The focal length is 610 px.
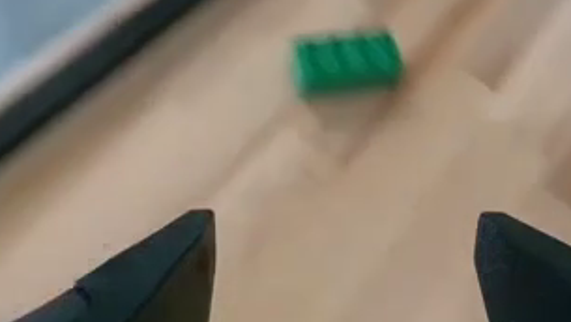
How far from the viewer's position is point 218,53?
1.261ft

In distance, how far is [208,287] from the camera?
100mm

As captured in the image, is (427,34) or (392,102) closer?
(392,102)

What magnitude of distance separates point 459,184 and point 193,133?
0.158 m

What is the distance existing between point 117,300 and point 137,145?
0.931 feet

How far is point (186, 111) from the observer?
0.361 m

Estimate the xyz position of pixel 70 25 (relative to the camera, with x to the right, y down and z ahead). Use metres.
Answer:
(-0.546, -0.346, 1.540)

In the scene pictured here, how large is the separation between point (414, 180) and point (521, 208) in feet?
0.210

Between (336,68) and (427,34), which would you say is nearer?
(336,68)

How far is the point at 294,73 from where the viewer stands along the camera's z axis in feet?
1.247

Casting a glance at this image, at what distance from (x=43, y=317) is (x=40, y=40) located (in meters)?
1.585

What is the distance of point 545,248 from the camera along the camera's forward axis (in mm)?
88

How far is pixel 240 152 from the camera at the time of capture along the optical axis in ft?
1.151

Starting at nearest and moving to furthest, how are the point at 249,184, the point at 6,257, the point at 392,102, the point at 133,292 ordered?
1. the point at 133,292
2. the point at 6,257
3. the point at 249,184
4. the point at 392,102

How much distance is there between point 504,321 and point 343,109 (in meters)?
0.283

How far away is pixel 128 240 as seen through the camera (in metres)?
0.319

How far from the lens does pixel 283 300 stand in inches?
12.29

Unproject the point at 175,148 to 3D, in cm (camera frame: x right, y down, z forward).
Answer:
(-6.3, -0.7, 34.8)

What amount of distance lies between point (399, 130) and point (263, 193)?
0.095 meters

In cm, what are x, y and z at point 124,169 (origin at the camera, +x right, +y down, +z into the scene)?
(-8.9, 0.4, 33.8)

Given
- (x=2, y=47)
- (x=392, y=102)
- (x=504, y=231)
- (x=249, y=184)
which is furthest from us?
(x=2, y=47)

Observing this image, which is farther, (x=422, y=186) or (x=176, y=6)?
(x=176, y=6)

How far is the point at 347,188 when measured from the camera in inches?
13.65
